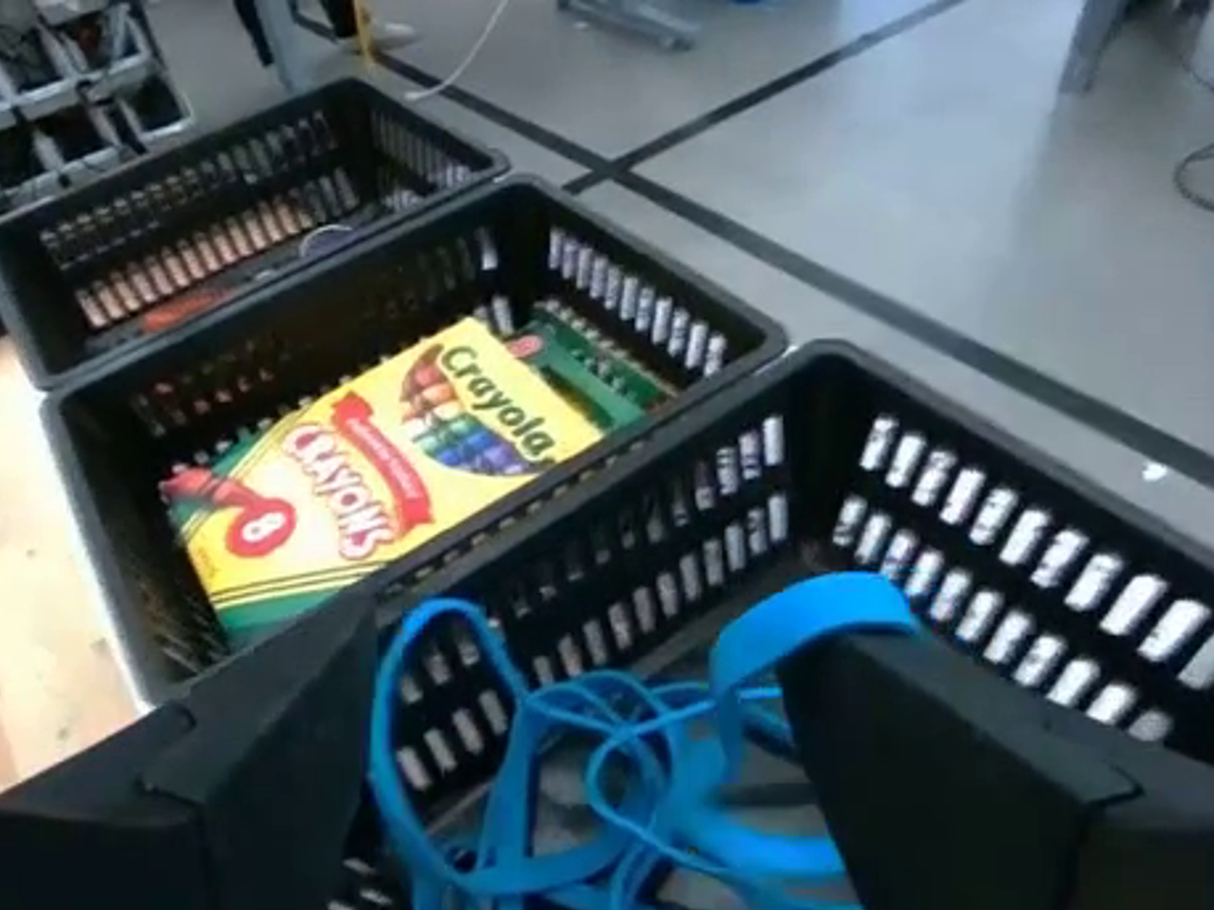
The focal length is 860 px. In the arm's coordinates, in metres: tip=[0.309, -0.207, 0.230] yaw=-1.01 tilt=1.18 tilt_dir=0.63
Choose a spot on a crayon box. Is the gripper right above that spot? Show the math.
Crayon box: pixel (384, 461)
Where the gripper would land: (612, 861)
Offset right in the picture ≈ -0.046 m
Offset up in the picture ≈ 0.093 m
Picture right, in the arm's axes = (cos(yaw), sin(yaw)) = (cos(-1.01), sin(-1.01)) = (0.532, -0.847)
Picture up, in the arm's axes = (-sin(yaw), cos(yaw)) = (0.847, 0.532)
Move = offset right × picture right + offset up × picture up = -0.046 × (0.532, -0.847) + 0.093 × (0.847, 0.532) = (0.054, 0.088) m
Target = tip + move = (0.309, -0.207) + (0.054, 0.088) = (0.363, -0.119) m
Distance to move = √(0.054² + 0.088²) = 0.103 m
Lined up (within 0.02 m)? 0.103 ≥ 0.02, so no
